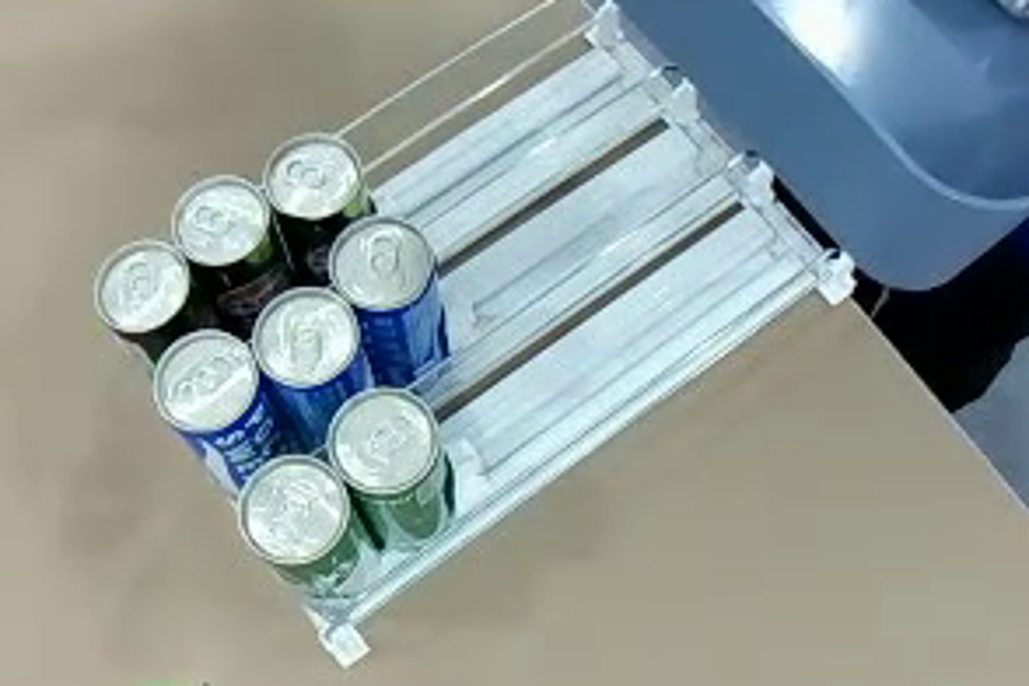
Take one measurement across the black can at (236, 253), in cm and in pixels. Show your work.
True size: about 4.5 cm
Edge pixels: (197, 273), (275, 234)
Size in pixels = sqrt((275 - 197)^2 + (273 - 234)^2) = 87 px
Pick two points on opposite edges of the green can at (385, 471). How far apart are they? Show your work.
True size: about 4.7 cm
Edge pixels: (352, 491), (440, 441)
Size in pixels = sqrt((440 - 352)^2 + (491 - 441)^2) = 101 px
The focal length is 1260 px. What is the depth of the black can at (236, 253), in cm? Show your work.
Distance from the camera = focal length * true size / size in pixels = 1260 * 4.5 / 87 = 65.2 cm
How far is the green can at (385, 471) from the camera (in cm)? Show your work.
Distance from the camera = focal length * true size / size in pixels = 1260 * 4.7 / 101 = 58.6 cm
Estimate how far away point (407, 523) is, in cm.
63.4
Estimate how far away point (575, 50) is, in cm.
81.8
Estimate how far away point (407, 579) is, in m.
0.690
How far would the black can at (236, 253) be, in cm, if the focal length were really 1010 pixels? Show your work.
Distance from the camera = focal length * true size / size in pixels = 1010 * 4.5 / 87 = 52.2 cm
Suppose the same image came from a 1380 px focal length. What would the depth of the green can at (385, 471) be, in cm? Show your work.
Distance from the camera = focal length * true size / size in pixels = 1380 * 4.7 / 101 = 64.2 cm
